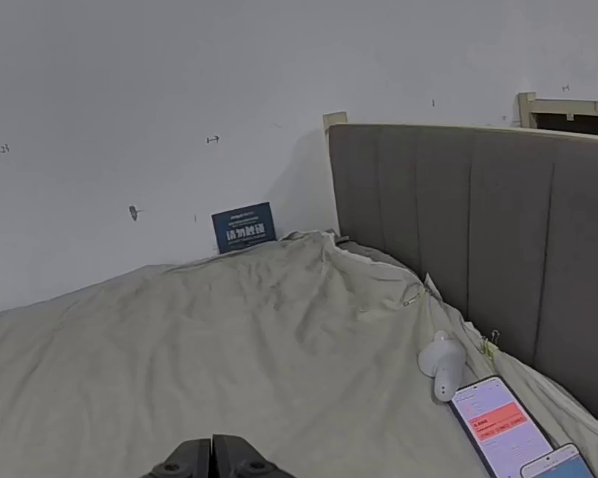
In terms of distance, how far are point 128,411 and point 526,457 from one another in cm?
52.1

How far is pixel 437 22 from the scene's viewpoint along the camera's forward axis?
1.26 m

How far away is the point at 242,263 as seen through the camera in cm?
107.2

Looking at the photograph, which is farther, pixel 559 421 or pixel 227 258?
pixel 227 258

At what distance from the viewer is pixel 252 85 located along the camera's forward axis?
1147 millimetres

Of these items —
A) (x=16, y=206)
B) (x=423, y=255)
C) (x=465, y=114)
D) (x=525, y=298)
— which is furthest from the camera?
(x=465, y=114)

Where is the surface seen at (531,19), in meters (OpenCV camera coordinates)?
(0.934, -0.839, 1.360)

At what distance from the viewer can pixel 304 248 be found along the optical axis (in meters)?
1.07

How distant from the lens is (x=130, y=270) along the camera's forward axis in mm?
1167

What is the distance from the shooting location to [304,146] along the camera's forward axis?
123.2 centimetres

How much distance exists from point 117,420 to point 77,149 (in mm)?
820

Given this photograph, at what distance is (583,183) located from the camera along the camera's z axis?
14.70 inches

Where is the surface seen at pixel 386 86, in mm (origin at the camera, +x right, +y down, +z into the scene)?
(287, -476, 1262)

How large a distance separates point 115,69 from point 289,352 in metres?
0.90

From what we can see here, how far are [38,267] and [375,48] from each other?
122.9 centimetres

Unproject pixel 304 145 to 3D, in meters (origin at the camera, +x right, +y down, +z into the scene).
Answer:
(0.022, -0.277, 1.232)

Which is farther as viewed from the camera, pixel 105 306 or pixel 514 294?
pixel 105 306

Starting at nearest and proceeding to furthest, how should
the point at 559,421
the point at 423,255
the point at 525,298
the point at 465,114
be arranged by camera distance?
the point at 559,421
the point at 525,298
the point at 423,255
the point at 465,114

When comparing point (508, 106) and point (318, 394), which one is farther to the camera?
point (508, 106)

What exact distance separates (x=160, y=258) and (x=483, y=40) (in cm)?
132.4

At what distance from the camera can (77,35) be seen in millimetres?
966

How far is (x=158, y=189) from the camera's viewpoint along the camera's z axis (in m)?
1.14

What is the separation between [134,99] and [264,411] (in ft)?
3.00
